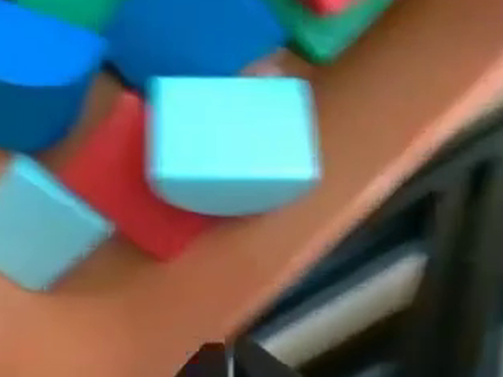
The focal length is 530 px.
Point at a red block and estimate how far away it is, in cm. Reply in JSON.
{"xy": [102, 172], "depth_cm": 13.4}
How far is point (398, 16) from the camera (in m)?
0.125
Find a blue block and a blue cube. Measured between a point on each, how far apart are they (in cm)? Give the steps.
Blue block: pixel (16, 59), depth ≈ 11.4 cm
Blue cube: pixel (232, 131), depth ≈ 12.0 cm
Offset in the image plane ≈ 4.9 cm
Depth offset = 12.0 - 11.4 = 0.6 cm
Straight-line distance = √(offset in the image plane² + depth offset²) = √(4.9² + 0.6²) = 4.9 cm
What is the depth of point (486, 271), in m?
0.130
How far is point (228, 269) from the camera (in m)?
0.130
